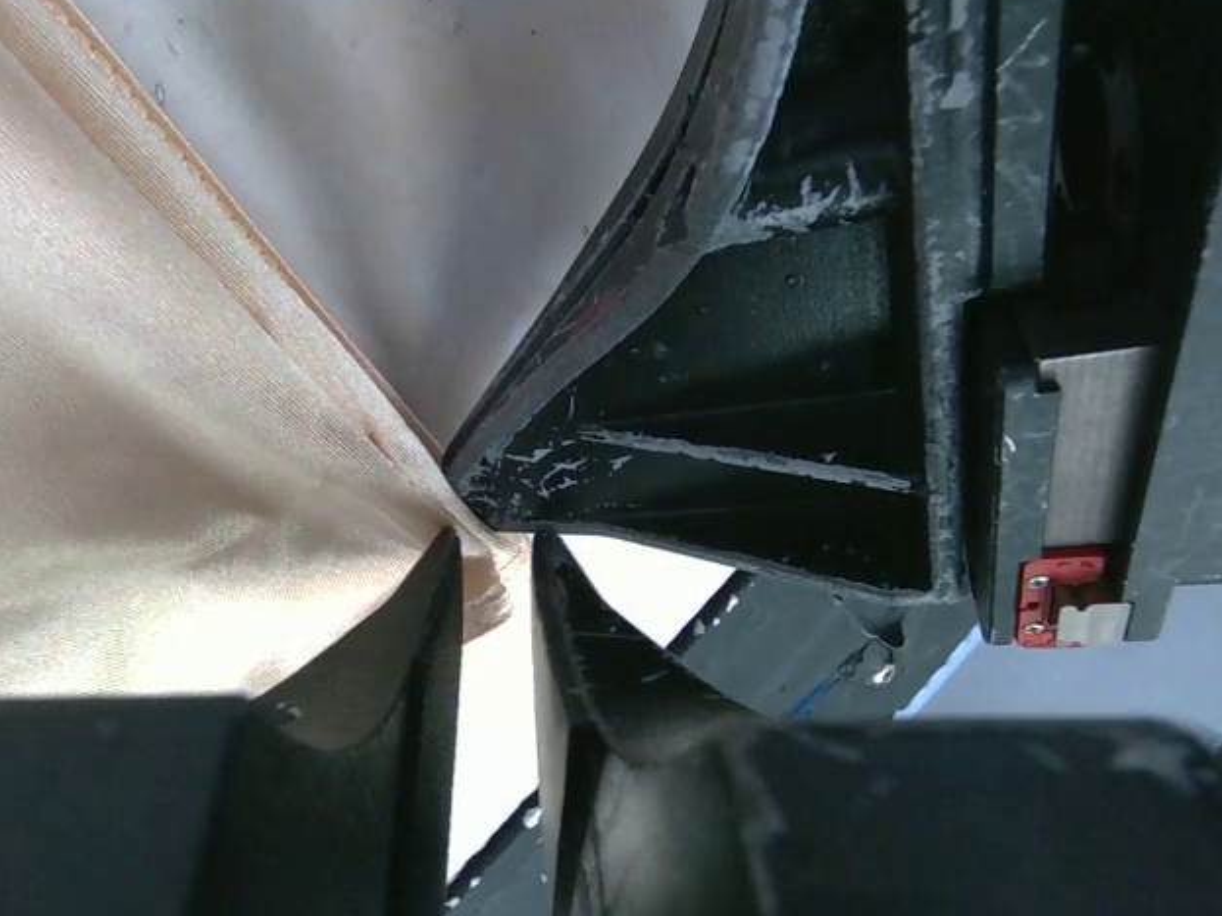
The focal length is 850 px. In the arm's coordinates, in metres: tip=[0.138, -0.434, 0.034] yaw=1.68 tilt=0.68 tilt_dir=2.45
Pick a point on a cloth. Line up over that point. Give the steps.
Cloth: pixel (48, 469)
Where the gripper would land: (452, 514)
Gap right in the image: about -0.066 m
Gap up in the image: about 0.026 m
Image right, in the arm's axes = (cos(yaw), sin(yaw)) = (cos(1.68), sin(1.68)) = (-0.109, 0.994)
Image up, in the arm's axes = (-sin(yaw), cos(yaw)) = (-0.994, -0.109)
Move = gap right * image right + gap up * image up = -0.066 * (-0.109, 0.994) + 0.026 * (-0.994, -0.109) = (-0.019, -0.068) m
Goal = tip + move = (0.138, -0.434) + (-0.019, -0.068) = (0.119, -0.502) m
Distance to move = sqrt((-0.019)^2 + (-0.068)^2) = 0.071 m
Lined up already (within 0.02 m)? 0.071 >= 0.02, so no
